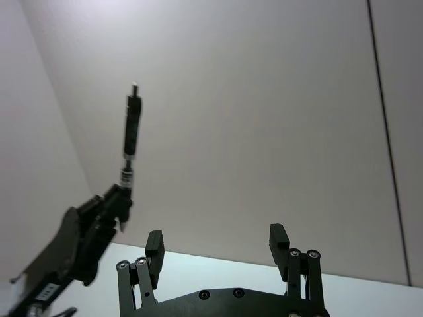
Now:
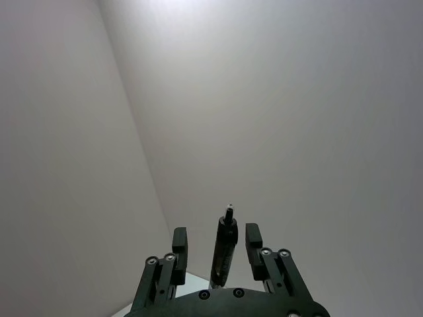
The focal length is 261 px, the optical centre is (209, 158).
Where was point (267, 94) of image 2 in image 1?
[185, 54]
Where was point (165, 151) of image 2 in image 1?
[89, 118]
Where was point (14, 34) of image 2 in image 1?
out of view
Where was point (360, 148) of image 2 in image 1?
[258, 98]
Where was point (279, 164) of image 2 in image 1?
[197, 119]
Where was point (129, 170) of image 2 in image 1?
[49, 138]
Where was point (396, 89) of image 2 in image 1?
[281, 48]
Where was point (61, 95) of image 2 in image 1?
out of view
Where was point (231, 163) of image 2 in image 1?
[155, 123]
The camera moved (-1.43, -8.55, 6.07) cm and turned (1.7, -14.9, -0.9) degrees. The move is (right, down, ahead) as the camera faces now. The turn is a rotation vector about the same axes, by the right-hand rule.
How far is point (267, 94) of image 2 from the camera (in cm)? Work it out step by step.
In image 1: (185, 54)
Lens distortion: small
With the camera's turn undone = (185, 54) rotated by (-1.7, 14.9, 0.9) degrees = (255, 62)
Shift in y = 62 - 94 = -32 px
Pixels from centre = 62 - 158 = -96 px
Depth = (focal length * move down - pixels from centre * move ahead) / shift = (261 * (-8.55) - (-96) * 6.07) / (-32) = (-2231.55 - (-582.72)) / (-32) = -1648.83 / (-32) = 51.5 cm
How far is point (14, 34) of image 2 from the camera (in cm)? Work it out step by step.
In image 1: out of view, so can't triangulate
Depth: about 69.8 cm
